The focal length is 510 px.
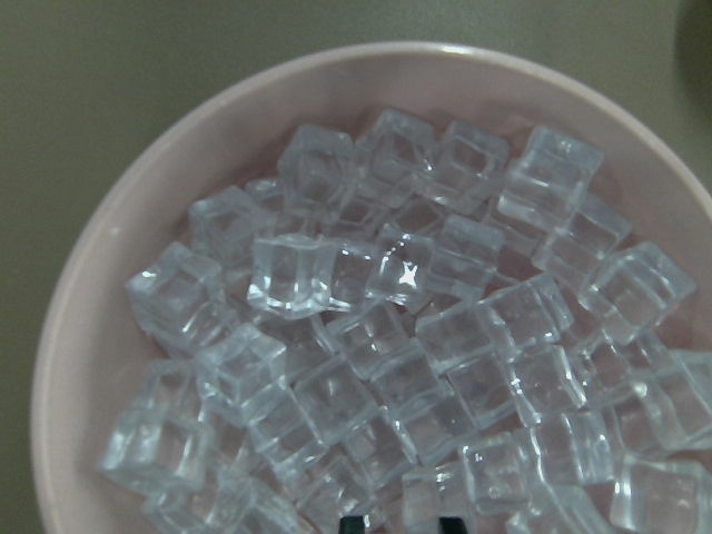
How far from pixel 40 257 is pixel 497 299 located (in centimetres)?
19.6

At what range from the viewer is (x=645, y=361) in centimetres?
16.9

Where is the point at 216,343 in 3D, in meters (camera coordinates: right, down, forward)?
(-0.049, 0.027, 0.177)

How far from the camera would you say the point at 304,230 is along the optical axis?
18.2 centimetres

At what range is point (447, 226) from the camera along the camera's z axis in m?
0.181

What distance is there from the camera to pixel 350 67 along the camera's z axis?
0.155m

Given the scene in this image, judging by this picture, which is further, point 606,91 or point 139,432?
point 606,91

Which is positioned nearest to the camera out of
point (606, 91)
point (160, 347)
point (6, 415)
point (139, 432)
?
point (139, 432)

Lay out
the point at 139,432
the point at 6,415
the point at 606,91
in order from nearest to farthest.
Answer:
the point at 139,432
the point at 6,415
the point at 606,91

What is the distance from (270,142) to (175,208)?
3.8 cm

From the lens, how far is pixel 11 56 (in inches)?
9.08

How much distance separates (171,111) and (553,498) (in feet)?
0.717

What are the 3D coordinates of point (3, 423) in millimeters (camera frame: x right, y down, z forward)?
(-154, 69, 224)

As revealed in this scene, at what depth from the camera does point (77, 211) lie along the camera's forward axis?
22.9 cm

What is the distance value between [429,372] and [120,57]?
19.5 centimetres

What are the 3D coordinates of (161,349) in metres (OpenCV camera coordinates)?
(-0.069, 0.030, 0.182)

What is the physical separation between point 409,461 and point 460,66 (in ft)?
0.438

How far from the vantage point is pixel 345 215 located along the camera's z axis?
0.605ft

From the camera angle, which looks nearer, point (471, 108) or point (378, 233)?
point (471, 108)

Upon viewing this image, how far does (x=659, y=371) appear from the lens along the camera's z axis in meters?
0.165

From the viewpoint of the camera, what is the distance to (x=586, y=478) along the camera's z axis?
167 millimetres

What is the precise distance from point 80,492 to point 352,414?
0.088 meters
